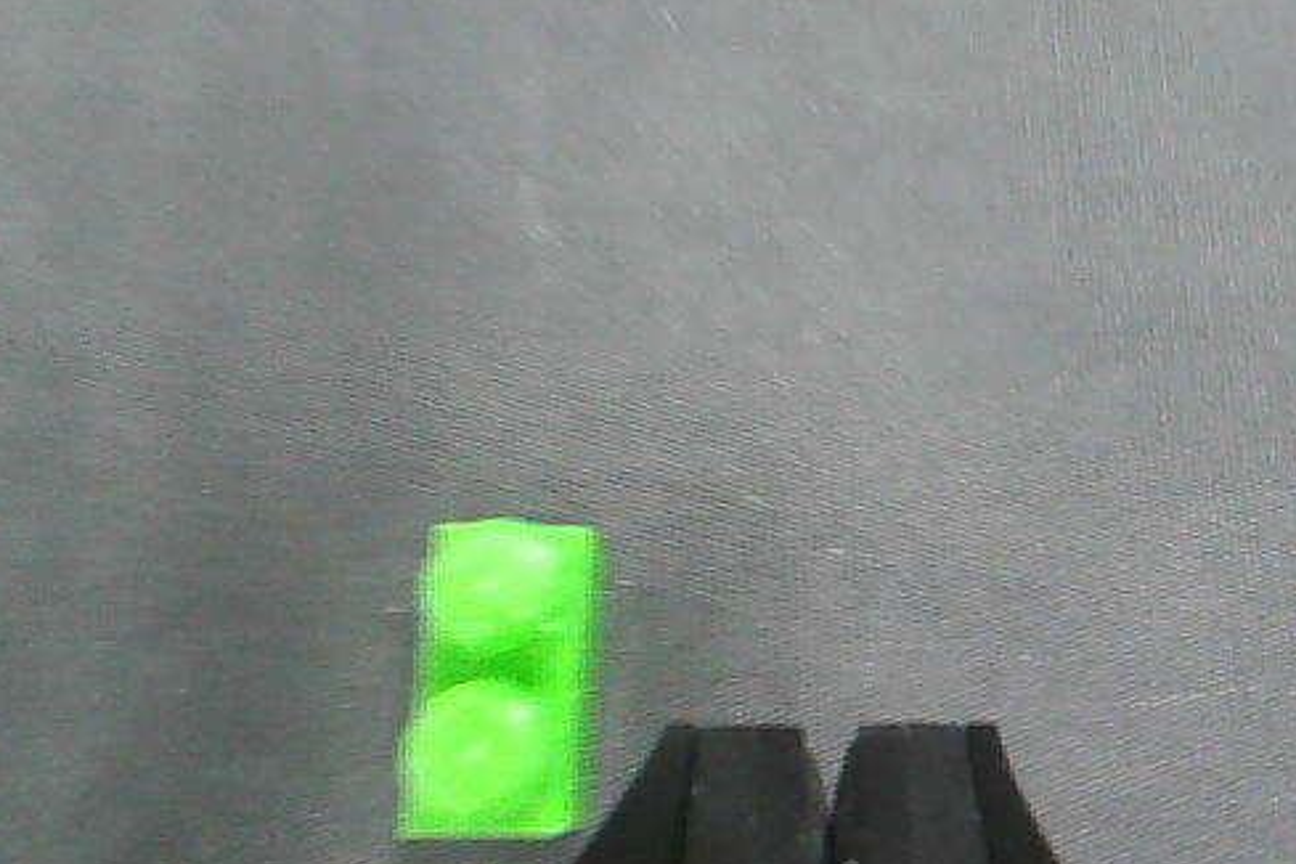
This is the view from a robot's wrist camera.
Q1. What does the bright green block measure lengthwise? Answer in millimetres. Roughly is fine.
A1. Approximately 62 mm.

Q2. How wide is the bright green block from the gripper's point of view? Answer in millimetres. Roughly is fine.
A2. Approximately 34 mm.

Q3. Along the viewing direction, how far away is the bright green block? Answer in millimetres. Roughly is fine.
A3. Approximately 262 mm.

